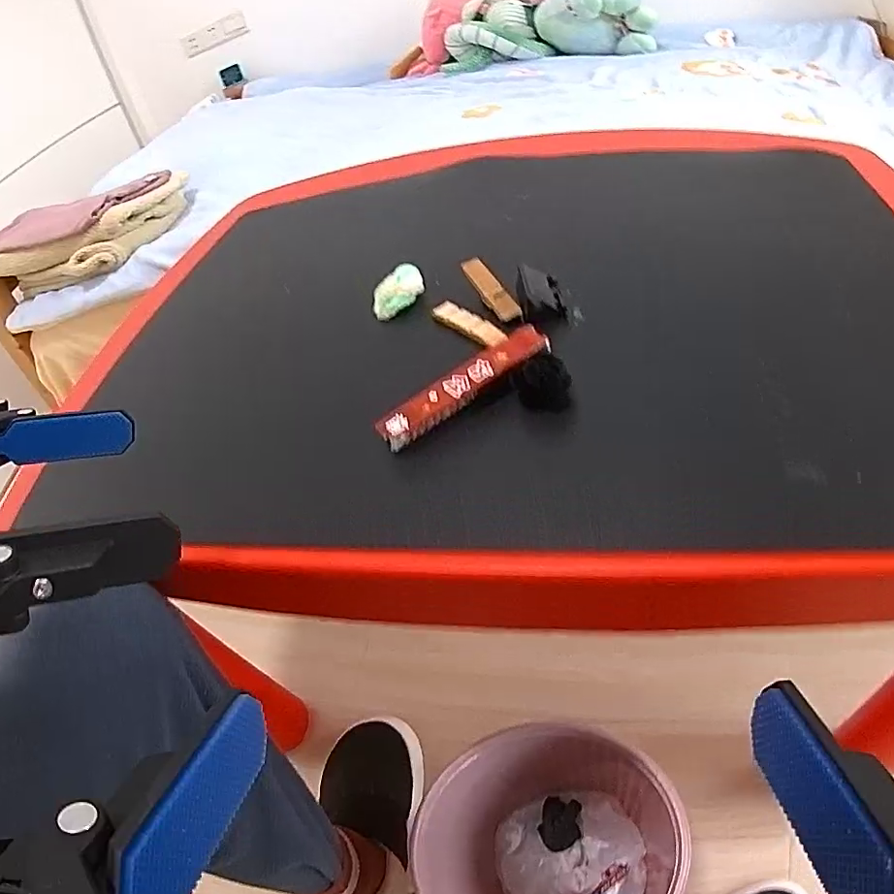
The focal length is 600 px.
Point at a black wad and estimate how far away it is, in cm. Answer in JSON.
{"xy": [544, 384], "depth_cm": 26.7}
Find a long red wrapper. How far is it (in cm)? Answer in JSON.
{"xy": [463, 384], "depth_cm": 27.7}
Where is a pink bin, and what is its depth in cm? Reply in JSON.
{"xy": [554, 869], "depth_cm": 53.7}
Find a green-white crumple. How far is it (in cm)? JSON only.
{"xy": [399, 292], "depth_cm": 34.5}
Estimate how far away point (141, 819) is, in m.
0.07
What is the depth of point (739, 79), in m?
0.84
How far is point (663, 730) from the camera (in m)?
0.62
